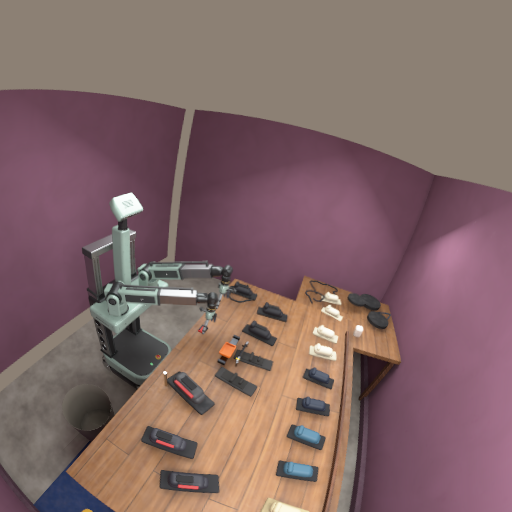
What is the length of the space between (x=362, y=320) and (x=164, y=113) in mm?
3230

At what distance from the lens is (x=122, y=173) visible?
2.297m

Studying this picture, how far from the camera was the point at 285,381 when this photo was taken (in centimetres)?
142.6

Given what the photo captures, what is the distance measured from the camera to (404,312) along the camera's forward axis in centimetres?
209.6

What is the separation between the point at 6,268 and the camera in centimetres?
125.4

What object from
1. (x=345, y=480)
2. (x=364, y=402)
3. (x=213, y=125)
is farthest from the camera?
(x=213, y=125)

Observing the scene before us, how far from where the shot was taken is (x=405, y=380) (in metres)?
1.550

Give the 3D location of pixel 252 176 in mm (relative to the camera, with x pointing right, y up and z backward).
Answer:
(-42, 965, -2873)

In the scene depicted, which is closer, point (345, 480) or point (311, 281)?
point (345, 480)

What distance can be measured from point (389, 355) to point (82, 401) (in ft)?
8.419

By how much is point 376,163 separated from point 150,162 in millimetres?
2641

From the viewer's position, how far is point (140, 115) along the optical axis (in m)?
2.164

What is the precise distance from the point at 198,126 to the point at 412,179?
106.01 inches

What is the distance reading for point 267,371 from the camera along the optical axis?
1476 millimetres

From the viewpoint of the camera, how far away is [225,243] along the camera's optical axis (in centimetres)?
333.5

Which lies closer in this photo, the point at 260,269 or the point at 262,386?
the point at 262,386

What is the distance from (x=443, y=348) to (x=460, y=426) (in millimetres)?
607

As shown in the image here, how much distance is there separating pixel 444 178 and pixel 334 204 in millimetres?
1301

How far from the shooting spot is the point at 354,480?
1.290 m

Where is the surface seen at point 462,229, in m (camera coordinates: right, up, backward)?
(1.614, 0.207, -1.435)

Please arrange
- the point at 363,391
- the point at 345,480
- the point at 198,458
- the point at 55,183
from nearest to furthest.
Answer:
the point at 198,458 → the point at 345,480 → the point at 55,183 → the point at 363,391

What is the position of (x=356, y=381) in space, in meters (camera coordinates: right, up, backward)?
(1.124, -1.403, -2.340)

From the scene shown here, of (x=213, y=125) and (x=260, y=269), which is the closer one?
(x=213, y=125)
